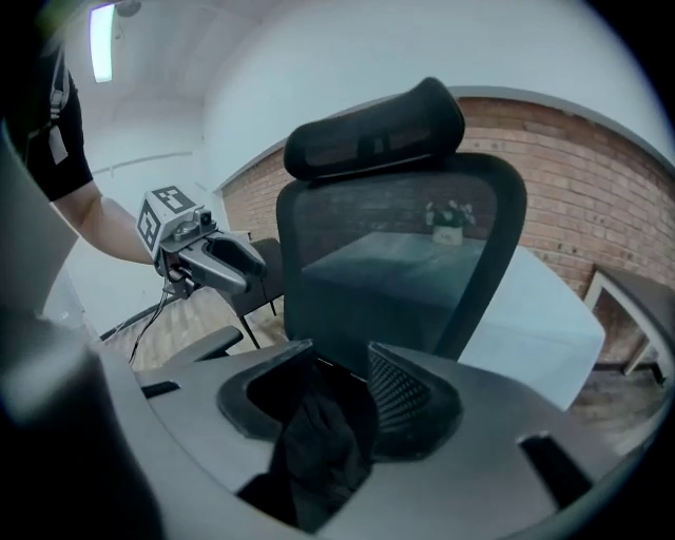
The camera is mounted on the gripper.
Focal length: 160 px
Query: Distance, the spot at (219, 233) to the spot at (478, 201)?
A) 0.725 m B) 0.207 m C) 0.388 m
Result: C)
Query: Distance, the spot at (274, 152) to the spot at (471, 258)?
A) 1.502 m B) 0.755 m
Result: A)
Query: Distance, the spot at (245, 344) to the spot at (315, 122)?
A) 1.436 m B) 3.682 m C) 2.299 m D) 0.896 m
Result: A)
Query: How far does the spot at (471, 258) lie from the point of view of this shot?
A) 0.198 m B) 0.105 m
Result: A)
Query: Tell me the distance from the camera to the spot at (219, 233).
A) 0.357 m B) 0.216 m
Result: B)
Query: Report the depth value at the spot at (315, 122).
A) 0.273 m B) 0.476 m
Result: A)
